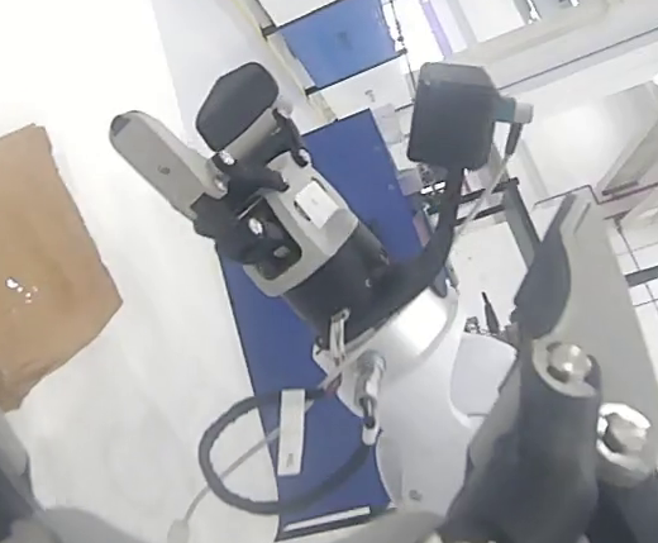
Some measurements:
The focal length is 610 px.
Which one is less deep in the scene, the spot at pixel (125, 129) or the spot at pixel (616, 442)? Answer: The spot at pixel (616, 442) is closest.
For the spot at pixel (597, 157) and the spot at pixel (56, 147), which is farther from the camera? Answer: The spot at pixel (597, 157) is deeper.
is the spot at pixel (529, 505) nearer to camera compared to the spot at pixel (657, 36)
Reply YES or NO. Answer: YES
How distant is the spot at pixel (616, 442) from the spot at pixel (529, 505)? Answer: About 0.022 m.
How far away does the spot at pixel (282, 251) sit from the point where this was shot? Answer: The camera is 0.289 m from the spot at pixel (282, 251).
How far is the spot at pixel (597, 157) away from the spot at pixel (125, 129)? Answer: ~7.942 m
Judging from the image, how far is the spot at pixel (56, 147) from the spot at pixel (657, 36)? Answer: That's roughly 6.434 m.
